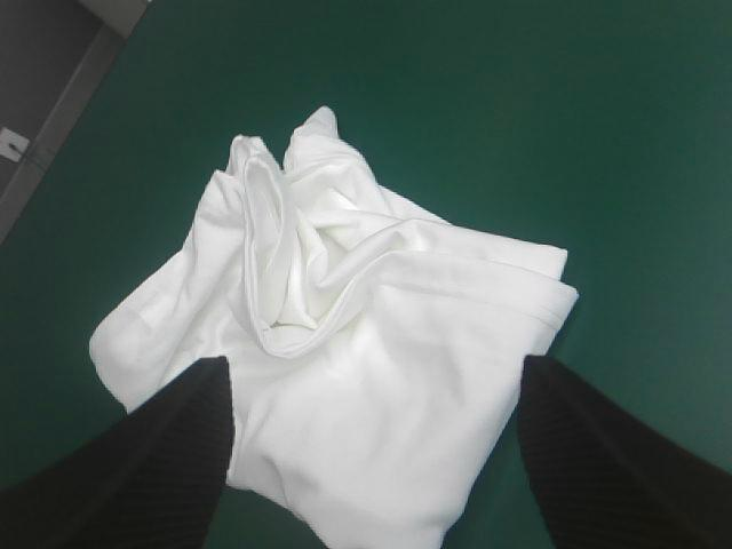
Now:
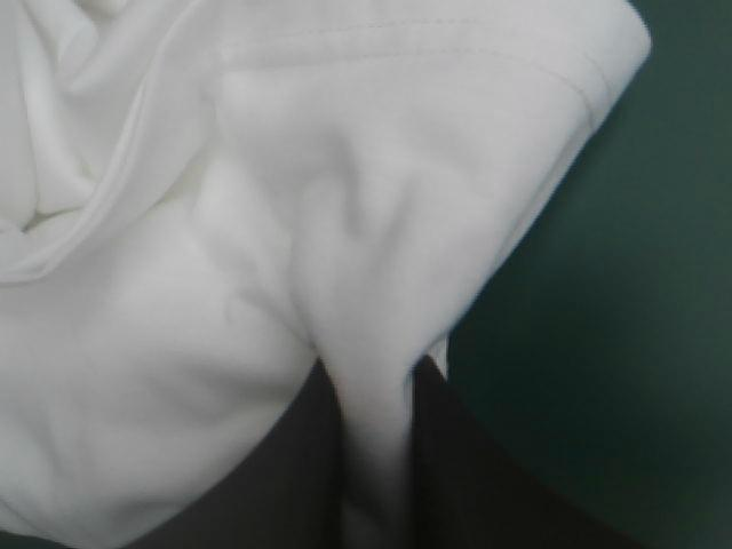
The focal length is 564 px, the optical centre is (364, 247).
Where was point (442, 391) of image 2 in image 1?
on the gripper
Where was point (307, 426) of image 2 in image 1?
on the gripper
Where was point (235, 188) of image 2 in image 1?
[459, 347]
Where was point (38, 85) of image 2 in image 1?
[347, 285]
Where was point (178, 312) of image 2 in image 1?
[430, 412]
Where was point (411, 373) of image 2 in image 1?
on the gripper
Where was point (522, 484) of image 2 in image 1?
on the gripper
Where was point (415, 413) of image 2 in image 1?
on the gripper
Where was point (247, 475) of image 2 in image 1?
on the gripper
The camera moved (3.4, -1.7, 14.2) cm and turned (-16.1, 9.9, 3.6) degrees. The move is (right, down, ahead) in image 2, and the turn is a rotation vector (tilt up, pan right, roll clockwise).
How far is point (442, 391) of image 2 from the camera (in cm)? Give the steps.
Match in image 1: it moves with the camera, so can't triangulate
Depth: about 10.0 cm
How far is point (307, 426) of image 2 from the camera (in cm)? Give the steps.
Match in image 1: it moves with the camera, so can't triangulate
Depth: about 8.9 cm
